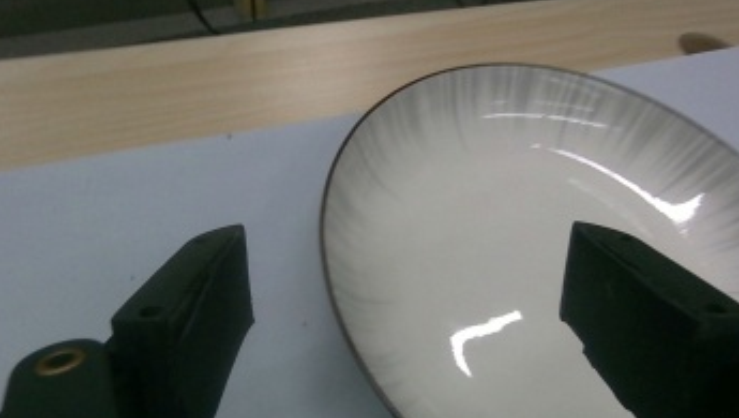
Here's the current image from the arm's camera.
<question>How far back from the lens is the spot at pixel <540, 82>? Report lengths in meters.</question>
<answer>Approximately 0.208 meters.</answer>
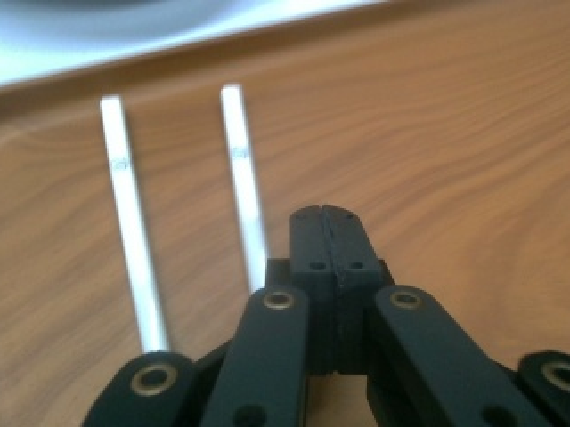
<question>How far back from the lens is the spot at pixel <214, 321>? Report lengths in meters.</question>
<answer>Approximately 0.106 meters.</answer>
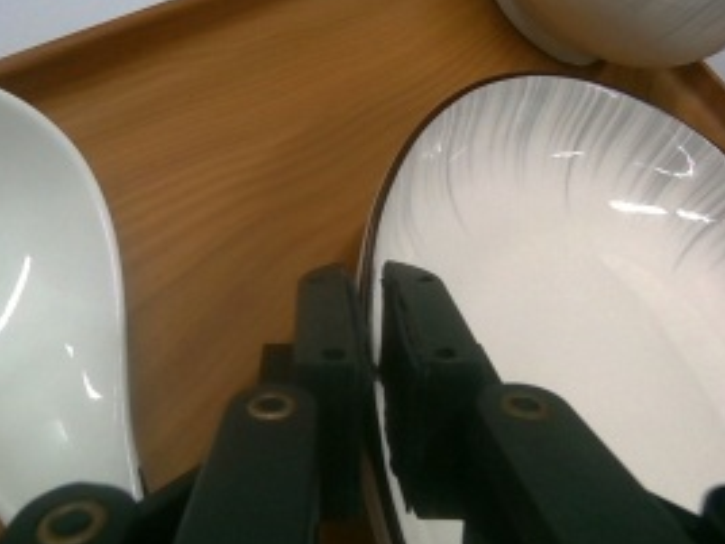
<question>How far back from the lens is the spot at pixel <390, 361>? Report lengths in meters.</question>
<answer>Approximately 0.083 meters.</answer>
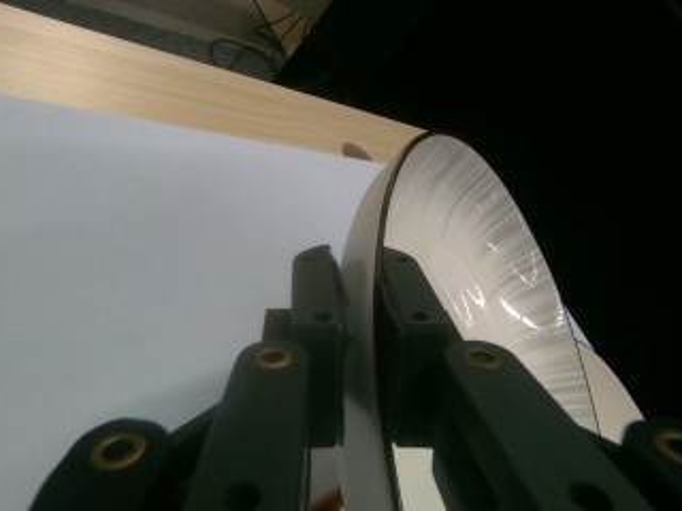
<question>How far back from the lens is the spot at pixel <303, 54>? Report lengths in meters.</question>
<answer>Approximately 1.365 meters.</answer>
